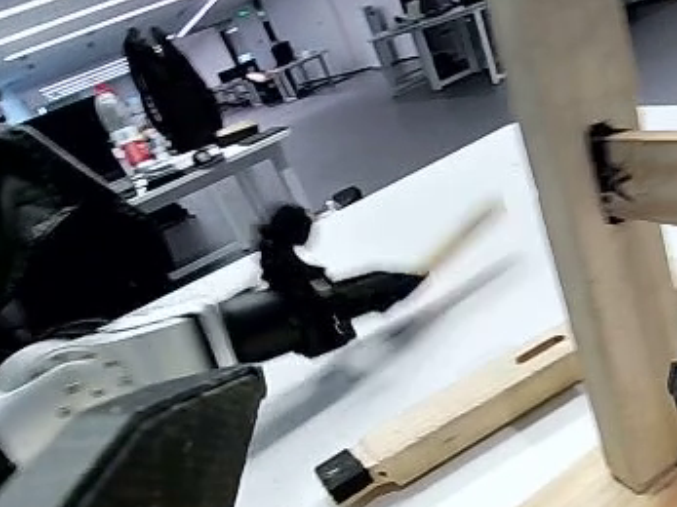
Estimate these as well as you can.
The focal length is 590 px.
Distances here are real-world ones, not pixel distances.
> how far is it pixel (447, 490) to pixel (246, 346)
Answer in a sentence.
My estimate is 7 inches.
> how far is it pixel (82, 506) to pixel (676, 197)
Answer in a sentence.
My estimate is 6 inches.
> how far is it pixel (523, 332) to pixel (627, 215)
Answer in a sentence.
My estimate is 8 inches.
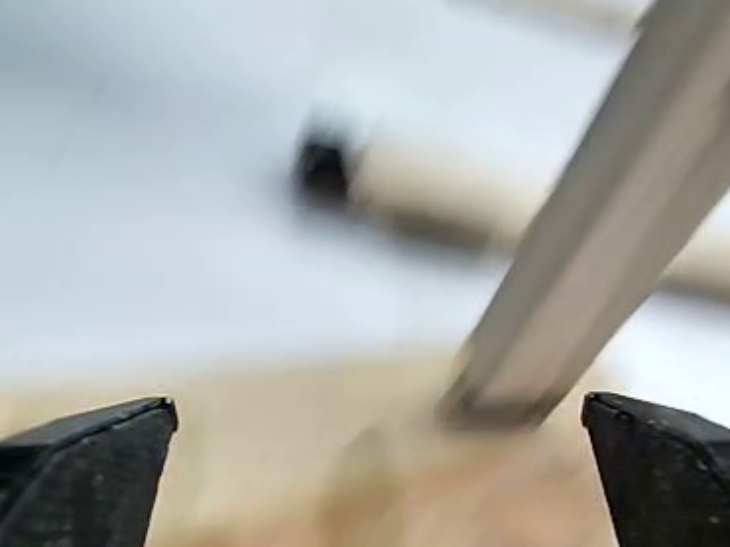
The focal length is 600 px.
> how far is it pixel (630, 481) to pixel (725, 506)
Answer in a sentence.
My estimate is 1 inch.
> how far is it pixel (687, 465) to pixel (132, 546)
Answer in a sentence.
My estimate is 3 inches.
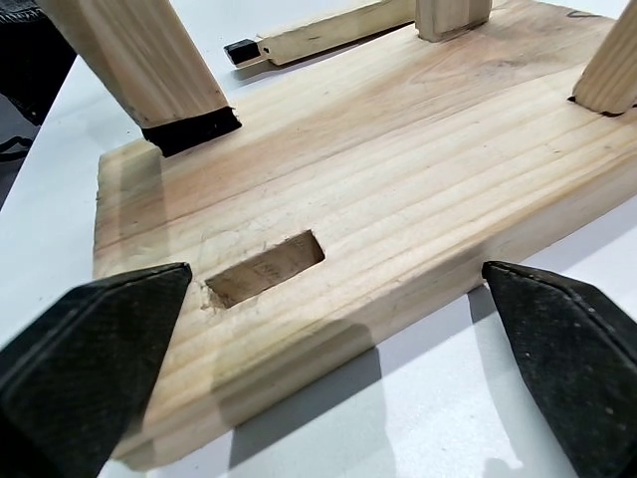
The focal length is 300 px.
> how far is it pixel (598, 92) to pixel (398, 279)
Answer in a sentence.
My estimate is 4 inches.
> how far is it pixel (504, 107) to pixel (57, 355)
Answer in a sentence.
My estimate is 6 inches.
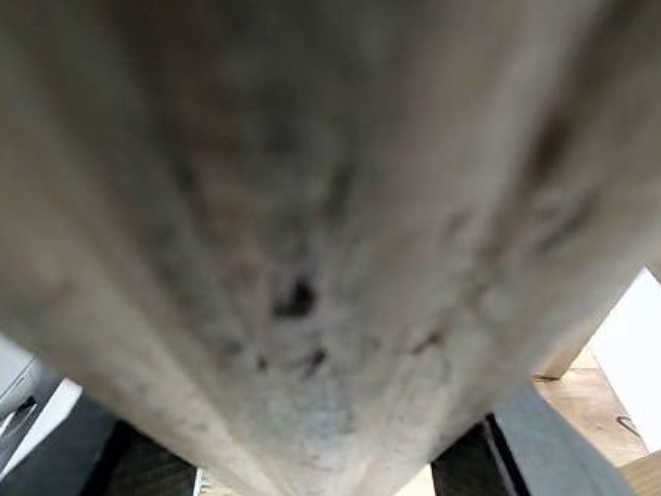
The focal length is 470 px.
> how far is it pixel (209, 333) to pixel (156, 33)
Answer in a sentence.
My estimate is 1 inch.
> how far is it pixel (415, 177) to pixel (120, 251)
Answer in a sentence.
My estimate is 1 inch.
